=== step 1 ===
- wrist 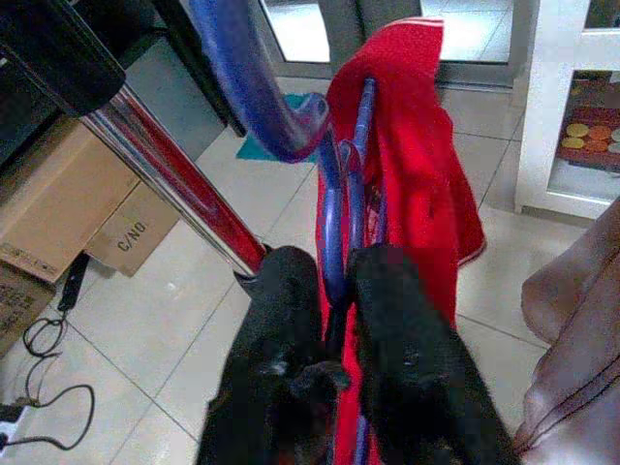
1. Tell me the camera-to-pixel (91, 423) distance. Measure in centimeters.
106.6 cm.
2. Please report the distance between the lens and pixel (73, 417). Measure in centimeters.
110.2 cm.
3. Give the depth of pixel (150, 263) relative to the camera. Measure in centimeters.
129.7 cm.
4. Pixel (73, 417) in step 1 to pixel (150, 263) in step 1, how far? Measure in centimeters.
48.6 cm.
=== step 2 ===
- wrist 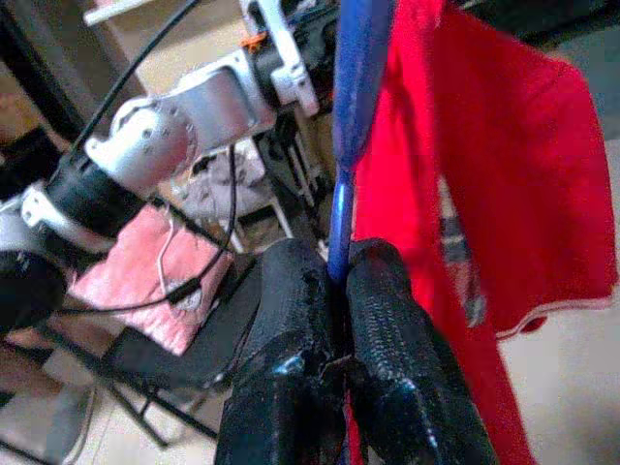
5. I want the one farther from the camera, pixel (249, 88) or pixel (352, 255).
Pixel (249, 88).
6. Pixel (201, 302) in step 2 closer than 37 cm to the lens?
No.
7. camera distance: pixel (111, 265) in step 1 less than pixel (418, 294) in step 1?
No.
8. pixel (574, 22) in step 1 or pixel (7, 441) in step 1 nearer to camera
Pixel (574, 22) in step 1.
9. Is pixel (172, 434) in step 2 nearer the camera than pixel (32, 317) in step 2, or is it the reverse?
Pixel (32, 317) in step 2.
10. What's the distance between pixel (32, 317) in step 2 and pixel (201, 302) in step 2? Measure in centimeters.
62.2 cm.
